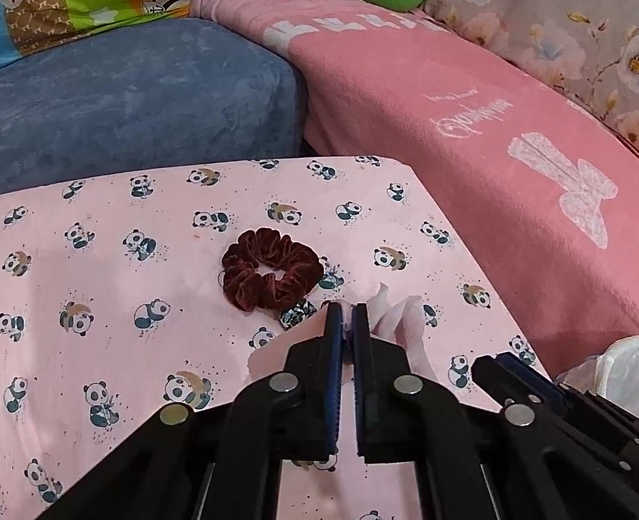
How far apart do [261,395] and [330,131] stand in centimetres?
59.1

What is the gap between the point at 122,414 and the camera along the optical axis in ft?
0.691

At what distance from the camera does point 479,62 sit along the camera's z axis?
2.366 feet

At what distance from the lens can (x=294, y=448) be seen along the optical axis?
0.071m

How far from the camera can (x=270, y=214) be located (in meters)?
0.349

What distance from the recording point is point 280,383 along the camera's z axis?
3.26 inches

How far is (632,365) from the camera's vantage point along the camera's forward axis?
0.340 meters

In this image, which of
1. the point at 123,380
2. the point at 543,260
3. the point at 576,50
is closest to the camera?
the point at 123,380

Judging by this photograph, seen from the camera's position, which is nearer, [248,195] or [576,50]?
[248,195]

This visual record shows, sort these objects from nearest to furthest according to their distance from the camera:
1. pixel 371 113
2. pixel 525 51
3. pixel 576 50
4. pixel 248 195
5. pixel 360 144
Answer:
pixel 248 195 < pixel 371 113 < pixel 360 144 < pixel 576 50 < pixel 525 51

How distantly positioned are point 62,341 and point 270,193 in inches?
9.89

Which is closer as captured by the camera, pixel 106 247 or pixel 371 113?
pixel 106 247

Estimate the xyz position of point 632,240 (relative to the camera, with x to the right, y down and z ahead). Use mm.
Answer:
(504, -15, 413)

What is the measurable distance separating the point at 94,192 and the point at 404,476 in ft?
1.260

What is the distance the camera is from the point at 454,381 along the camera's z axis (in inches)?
11.01

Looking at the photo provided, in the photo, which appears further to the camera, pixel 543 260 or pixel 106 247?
pixel 543 260

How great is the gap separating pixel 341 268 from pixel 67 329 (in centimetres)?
25.1

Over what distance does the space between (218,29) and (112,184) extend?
525mm

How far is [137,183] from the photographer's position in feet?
1.109

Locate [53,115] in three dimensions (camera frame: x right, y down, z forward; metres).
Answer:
(-0.388, -0.189, 0.374)

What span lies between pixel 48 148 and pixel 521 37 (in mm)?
1135

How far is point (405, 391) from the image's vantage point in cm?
7.9

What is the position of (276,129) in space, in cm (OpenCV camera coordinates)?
(-8.6, -24.8, 65.2)
